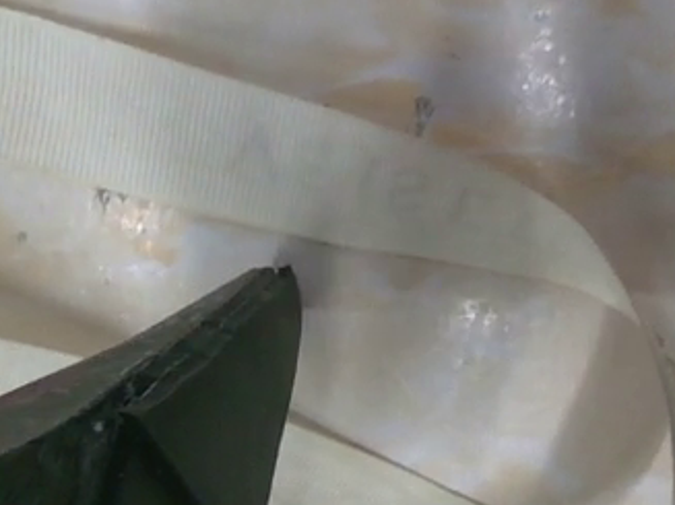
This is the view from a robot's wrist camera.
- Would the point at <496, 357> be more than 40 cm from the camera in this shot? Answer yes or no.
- No
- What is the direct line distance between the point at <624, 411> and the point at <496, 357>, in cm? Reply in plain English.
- Straight-line distance, the point at <624, 411> to the point at <496, 357>: 2.8 cm.
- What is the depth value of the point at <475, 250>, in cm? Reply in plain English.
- Along the camera's viewing axis, the point at <475, 250> is 15.4 cm out.
